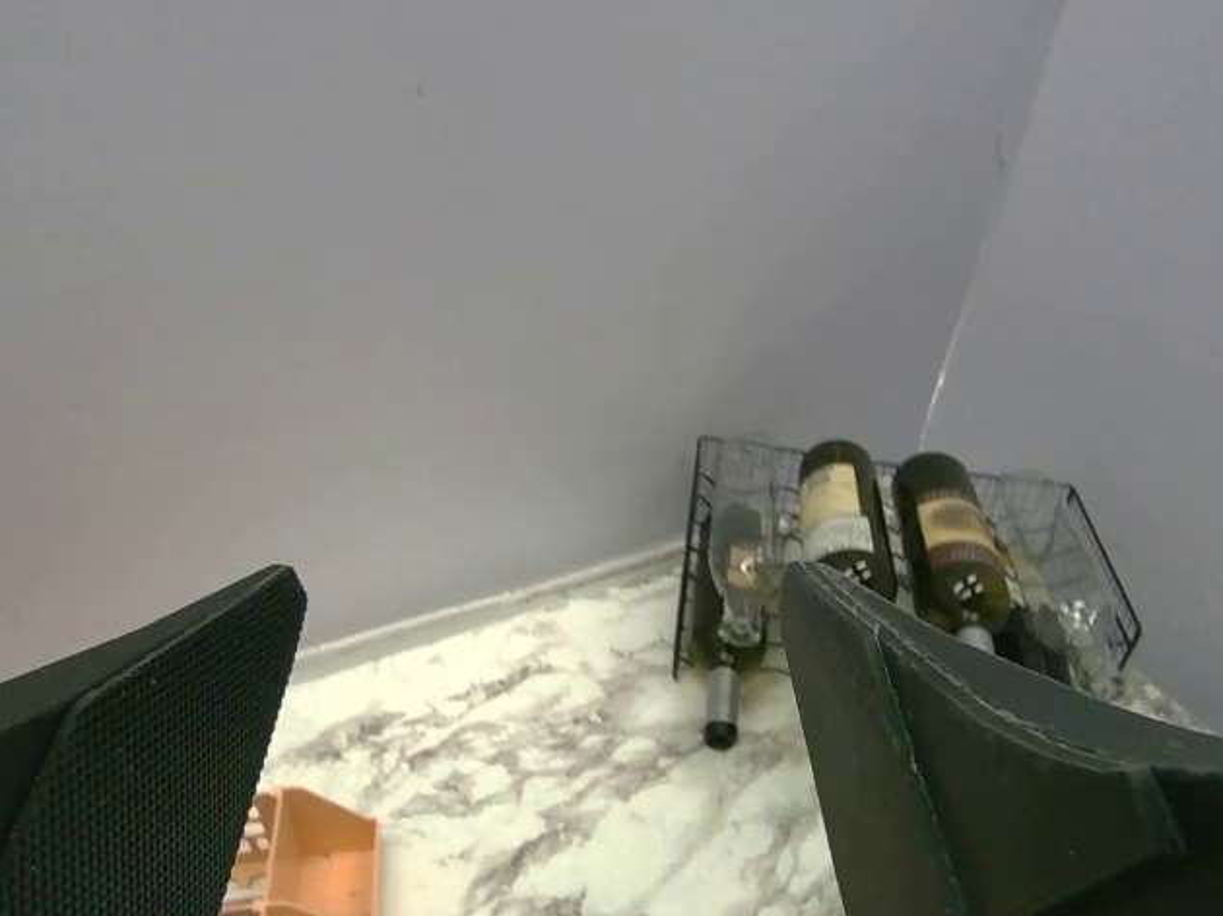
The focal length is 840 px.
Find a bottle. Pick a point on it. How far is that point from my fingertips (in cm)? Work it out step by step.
Where the fingertips would meet: pixel (539, 582), depth ≈ 14.9 cm
Bottle: pixel (843, 523), depth ≈ 70.7 cm
Ahead = object depth − fingertip depth = 70.7 − 14.9 = 55.8 cm
Right of the fingertips ≈ 22.9 cm
Down from the fingertips ≈ 2.1 cm
Distance = √(ahead² + right² + down²) = √(55.8² + 22.9² + 2.1²) = 60.4 cm
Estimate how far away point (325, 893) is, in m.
0.607
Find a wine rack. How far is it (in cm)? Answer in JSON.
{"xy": [1033, 505], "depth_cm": 82.3}
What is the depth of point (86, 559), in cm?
65.3
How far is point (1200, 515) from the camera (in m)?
0.777
